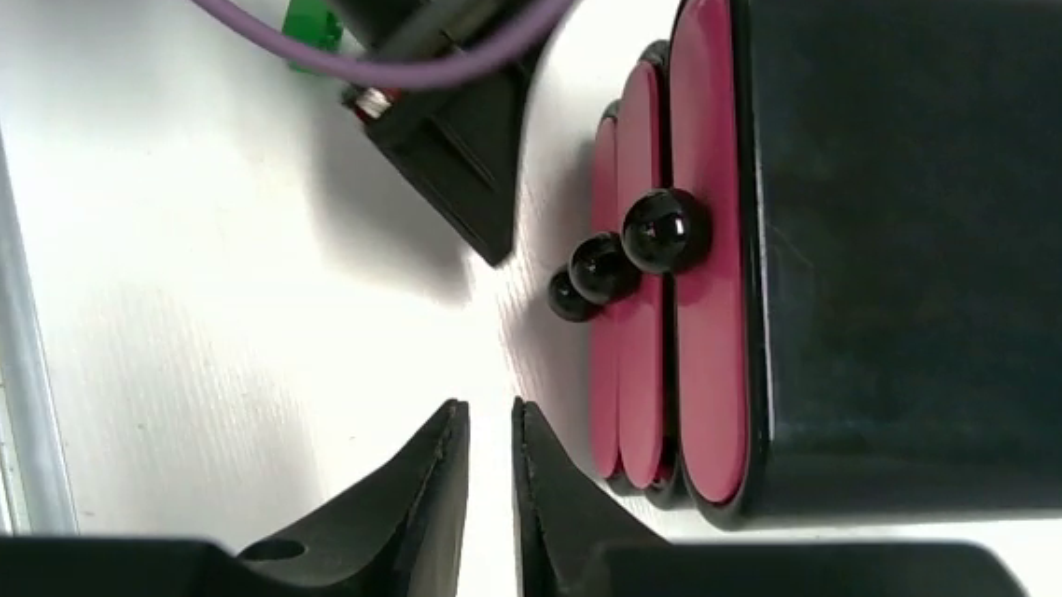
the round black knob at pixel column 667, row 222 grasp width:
2.8 centimetres.
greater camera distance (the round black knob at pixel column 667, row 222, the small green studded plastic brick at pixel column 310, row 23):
The small green studded plastic brick.
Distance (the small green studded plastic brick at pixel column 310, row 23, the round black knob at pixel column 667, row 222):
23.0 centimetres.
